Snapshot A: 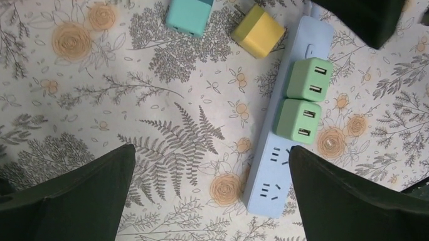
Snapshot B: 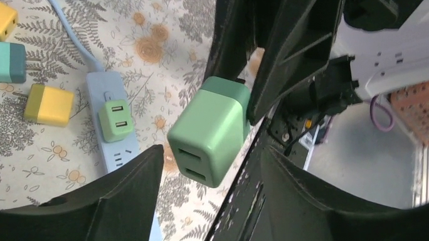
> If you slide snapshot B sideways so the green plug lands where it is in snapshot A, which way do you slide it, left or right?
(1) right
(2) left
1
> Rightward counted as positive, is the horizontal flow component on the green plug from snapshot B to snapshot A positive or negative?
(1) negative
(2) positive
2
